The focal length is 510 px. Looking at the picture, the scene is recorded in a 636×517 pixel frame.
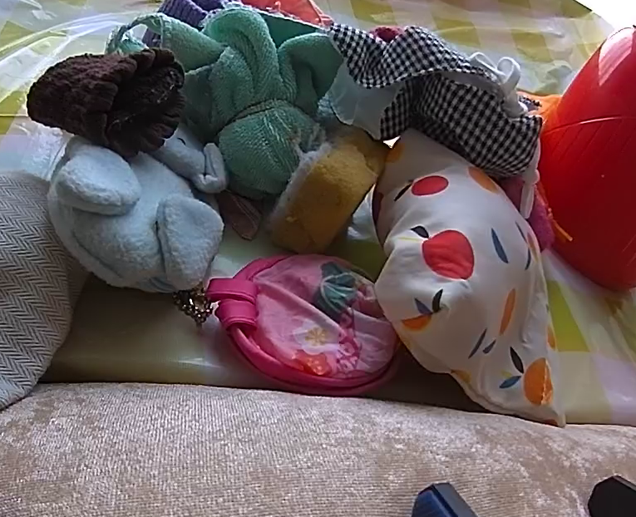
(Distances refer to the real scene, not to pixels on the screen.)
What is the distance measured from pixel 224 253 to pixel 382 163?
84 millimetres

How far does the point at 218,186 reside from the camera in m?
0.22

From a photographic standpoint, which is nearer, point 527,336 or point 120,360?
point 120,360

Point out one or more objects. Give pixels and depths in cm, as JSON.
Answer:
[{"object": "green towel toy", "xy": [256, 97], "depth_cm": 23.3}, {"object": "pale blue plush", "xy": [140, 230], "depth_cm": 15.7}, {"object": "pink round purse", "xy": [314, 322], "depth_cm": 18.7}, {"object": "fruit-print pouch", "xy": [464, 272], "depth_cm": 16.8}]

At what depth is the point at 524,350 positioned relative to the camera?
0.20 m

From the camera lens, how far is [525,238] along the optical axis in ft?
0.68

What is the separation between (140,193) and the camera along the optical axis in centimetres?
16.7

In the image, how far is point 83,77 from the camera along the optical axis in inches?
6.42

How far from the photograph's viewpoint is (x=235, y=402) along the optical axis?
0.14 metres

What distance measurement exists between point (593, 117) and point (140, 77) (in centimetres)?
28.4

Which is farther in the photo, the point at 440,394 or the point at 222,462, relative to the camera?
the point at 440,394

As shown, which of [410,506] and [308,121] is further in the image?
[308,121]

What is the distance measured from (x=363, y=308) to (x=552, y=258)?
20.6cm

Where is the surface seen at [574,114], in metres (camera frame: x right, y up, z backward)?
(0.184, 0.105, -0.319)

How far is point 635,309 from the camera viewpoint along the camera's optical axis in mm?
343

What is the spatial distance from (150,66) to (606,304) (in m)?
0.32

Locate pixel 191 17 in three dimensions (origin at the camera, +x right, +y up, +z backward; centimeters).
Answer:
(-6.7, 14.8, -28.0)

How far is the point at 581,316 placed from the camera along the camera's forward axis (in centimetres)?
30.0
